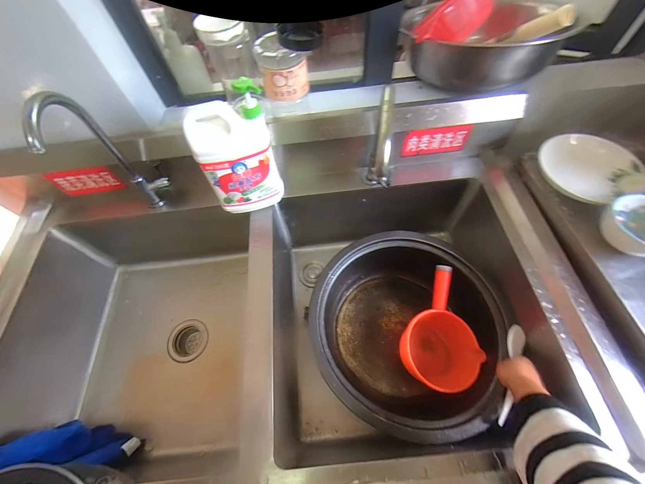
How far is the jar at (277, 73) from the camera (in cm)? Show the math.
Edge pixels: (274, 31), (296, 113)
Actual size ~ 18.1 cm
Size in the image = sqrt((296 - 274)**2 + (113 - 31)**2) = 85 px
Focal length ~ 280 px
Depth = focal length * actual size / size in the image = 280 * 18.1 / 85 = 59.6 cm
